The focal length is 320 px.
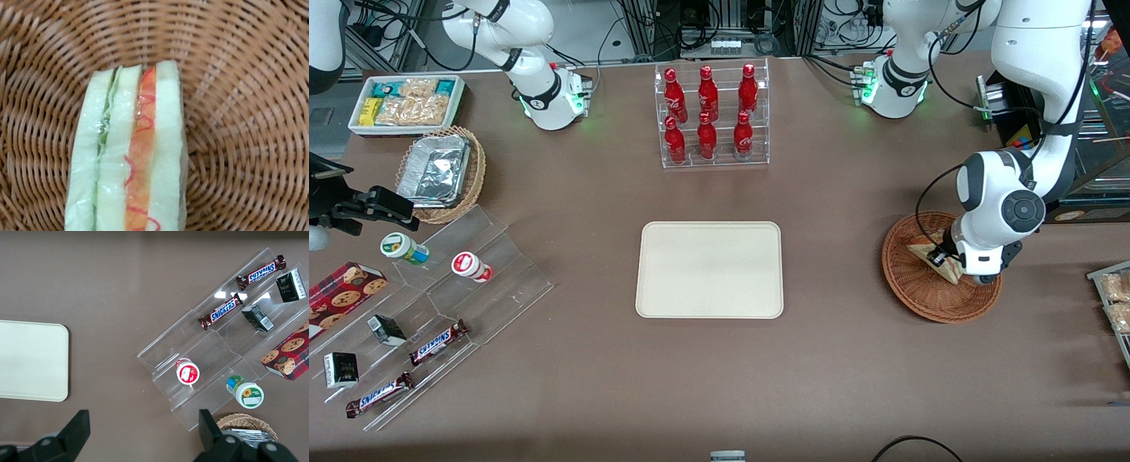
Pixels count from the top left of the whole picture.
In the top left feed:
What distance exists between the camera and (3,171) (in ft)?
0.70

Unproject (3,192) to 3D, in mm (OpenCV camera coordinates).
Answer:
(-102, 52, 212)

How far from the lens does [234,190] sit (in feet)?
0.63

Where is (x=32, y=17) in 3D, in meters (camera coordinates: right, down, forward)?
(-0.071, -0.057, 0.191)

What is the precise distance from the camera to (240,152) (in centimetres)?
18.9

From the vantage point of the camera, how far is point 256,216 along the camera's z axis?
7.59 inches

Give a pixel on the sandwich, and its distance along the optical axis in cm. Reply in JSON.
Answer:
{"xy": [127, 215], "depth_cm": 12.2}

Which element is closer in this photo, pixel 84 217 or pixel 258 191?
pixel 84 217

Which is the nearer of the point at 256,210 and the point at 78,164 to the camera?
the point at 78,164

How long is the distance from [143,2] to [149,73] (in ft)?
0.17

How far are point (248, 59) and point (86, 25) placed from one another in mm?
94

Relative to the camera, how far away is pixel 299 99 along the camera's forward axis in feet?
0.59

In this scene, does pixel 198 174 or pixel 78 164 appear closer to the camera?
pixel 78 164

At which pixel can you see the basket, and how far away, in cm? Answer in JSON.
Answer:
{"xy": [280, 107], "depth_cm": 18.2}

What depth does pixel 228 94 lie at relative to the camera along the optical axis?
0.614 feet

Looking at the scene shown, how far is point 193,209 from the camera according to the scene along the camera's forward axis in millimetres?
198

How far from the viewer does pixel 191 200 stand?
0.20 metres

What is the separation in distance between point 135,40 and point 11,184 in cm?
13.0

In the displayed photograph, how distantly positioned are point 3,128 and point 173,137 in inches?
5.07
